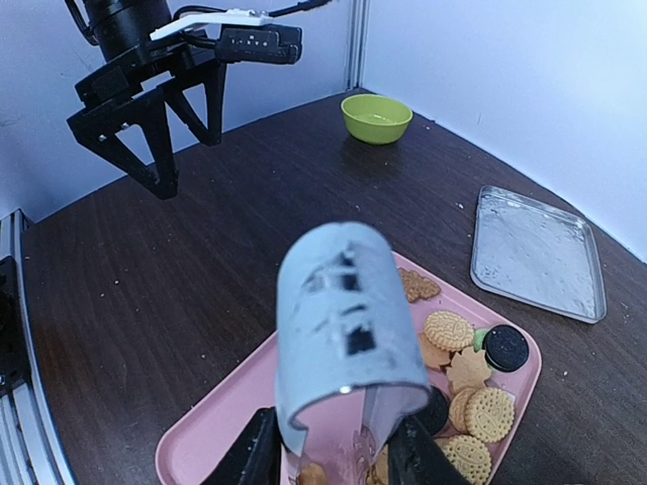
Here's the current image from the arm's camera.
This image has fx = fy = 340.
> Suppose you trimmed away the right half of the picture. Would most of the metal tray at (536, 258) remain?
no
> On which side should I place a label so it sits over the metal tray at (536, 258), left or right?
right
